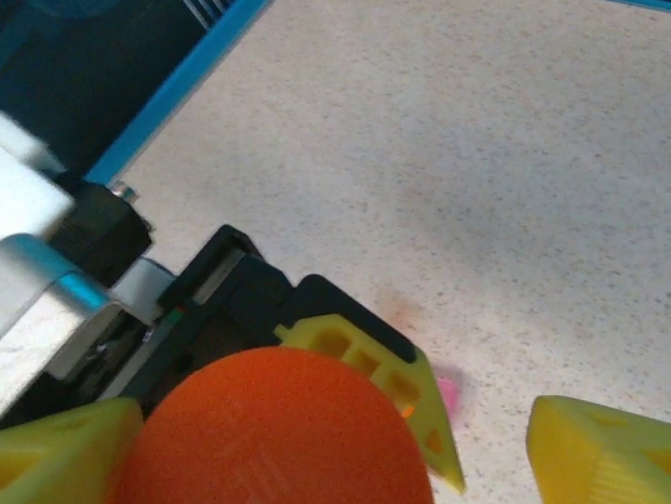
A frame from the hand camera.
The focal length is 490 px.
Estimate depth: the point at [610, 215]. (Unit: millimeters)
~407 millimeters.
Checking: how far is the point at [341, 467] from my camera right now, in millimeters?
~71 millimeters.
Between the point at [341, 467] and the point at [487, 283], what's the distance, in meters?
~0.375 meters.
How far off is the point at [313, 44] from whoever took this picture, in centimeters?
~62.7 centimeters.
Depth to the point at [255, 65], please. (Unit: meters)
~0.652 meters.
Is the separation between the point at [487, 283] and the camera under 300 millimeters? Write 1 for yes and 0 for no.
0
